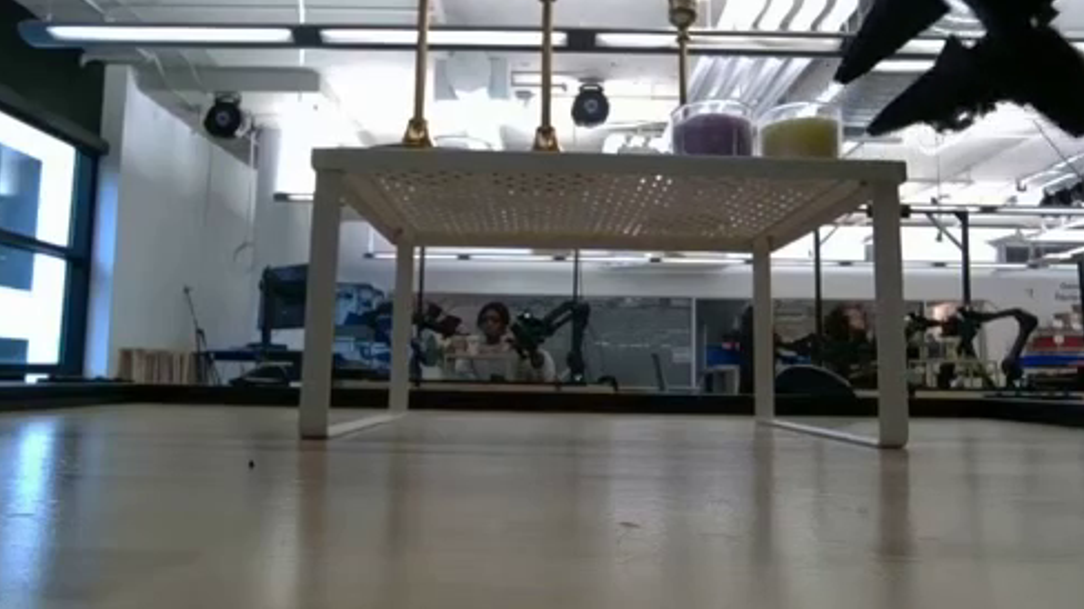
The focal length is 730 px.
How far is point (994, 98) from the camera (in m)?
0.401
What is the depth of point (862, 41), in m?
0.440
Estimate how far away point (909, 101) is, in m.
0.406
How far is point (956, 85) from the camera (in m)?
0.399
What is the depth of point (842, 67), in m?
0.453
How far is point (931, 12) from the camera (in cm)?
43.6
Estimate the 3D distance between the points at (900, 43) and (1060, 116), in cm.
12.7
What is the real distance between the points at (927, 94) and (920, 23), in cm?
7.3
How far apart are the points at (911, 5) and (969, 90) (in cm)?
6.7
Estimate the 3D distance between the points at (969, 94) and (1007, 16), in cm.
4.2
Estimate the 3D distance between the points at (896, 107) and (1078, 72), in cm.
9.6
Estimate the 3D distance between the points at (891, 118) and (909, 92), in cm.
1.7
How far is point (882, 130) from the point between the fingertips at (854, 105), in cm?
2.9
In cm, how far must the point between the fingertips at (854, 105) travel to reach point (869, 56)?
3.2
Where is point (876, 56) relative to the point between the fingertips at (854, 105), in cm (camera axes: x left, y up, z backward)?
-1.4, 3.1, -0.1
